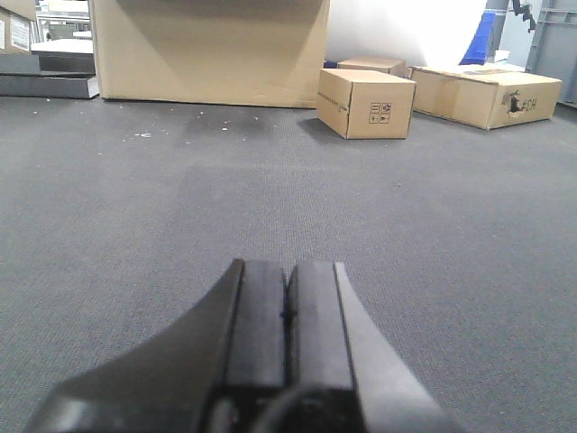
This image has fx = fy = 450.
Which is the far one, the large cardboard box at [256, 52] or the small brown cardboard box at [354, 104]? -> the large cardboard box
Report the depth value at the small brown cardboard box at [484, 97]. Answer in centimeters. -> 85.0 centimeters
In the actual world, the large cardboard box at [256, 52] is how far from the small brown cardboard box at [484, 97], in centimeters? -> 44.5 centimeters
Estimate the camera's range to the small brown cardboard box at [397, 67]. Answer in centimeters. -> 96.4 centimeters
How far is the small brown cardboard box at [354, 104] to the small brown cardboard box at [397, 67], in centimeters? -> 30.8 centimeters
